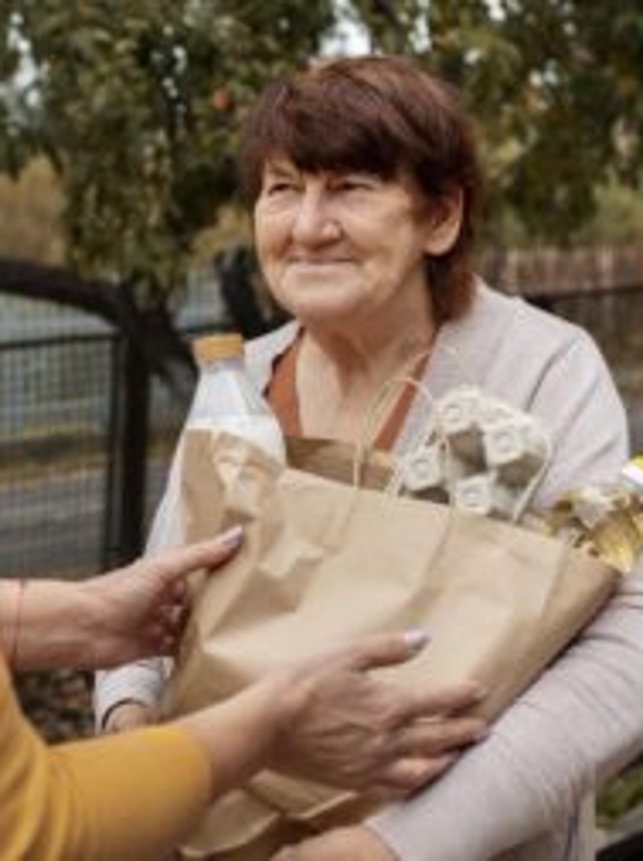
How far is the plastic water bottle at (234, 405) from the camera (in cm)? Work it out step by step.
Edge pixels: (195, 338), (284, 462)
Actual size ≈ 17.6 cm
Size in the image = √((284 - 195)² + (462 - 338)²) = 153 px
Focal length ≈ 1530 px
Distance = focal length · actual size / size in the image = 1530 · 17.6 / 153 = 176.0 cm
